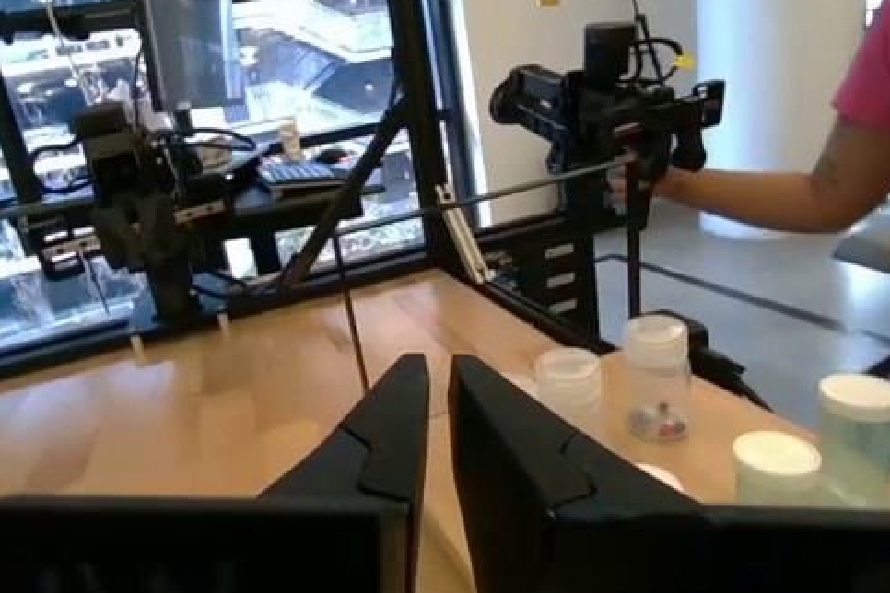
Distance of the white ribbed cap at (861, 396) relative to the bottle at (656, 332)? Estimated: 9.5 cm.
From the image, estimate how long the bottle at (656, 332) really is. Approximately 6.9 cm.
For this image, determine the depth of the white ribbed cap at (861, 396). Depth: 23.3 cm.
